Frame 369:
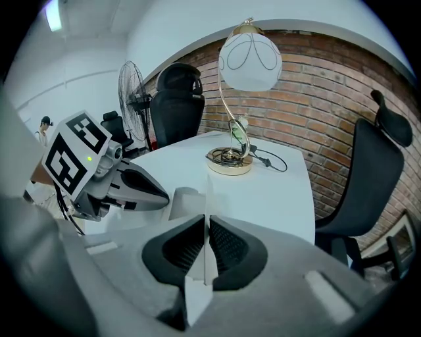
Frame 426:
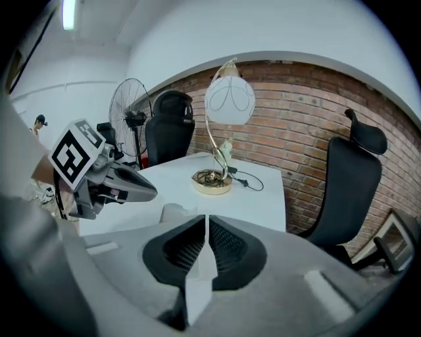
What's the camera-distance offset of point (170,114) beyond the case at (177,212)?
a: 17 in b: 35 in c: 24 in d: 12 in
d

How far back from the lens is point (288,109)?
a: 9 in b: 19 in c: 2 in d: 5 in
b

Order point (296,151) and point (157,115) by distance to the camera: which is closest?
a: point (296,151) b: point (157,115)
b

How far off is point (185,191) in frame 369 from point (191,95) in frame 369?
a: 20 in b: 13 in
a

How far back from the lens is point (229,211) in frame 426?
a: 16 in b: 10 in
b

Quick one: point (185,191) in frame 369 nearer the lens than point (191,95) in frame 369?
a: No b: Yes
b

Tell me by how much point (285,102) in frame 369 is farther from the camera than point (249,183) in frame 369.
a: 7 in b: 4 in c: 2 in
a

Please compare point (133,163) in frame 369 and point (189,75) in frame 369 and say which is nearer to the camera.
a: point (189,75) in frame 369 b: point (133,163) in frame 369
b

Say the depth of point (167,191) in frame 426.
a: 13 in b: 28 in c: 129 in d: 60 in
a

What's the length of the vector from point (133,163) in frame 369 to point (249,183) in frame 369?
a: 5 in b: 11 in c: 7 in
b

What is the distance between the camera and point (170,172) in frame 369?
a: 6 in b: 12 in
b

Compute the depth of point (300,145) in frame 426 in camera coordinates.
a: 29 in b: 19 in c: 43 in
b

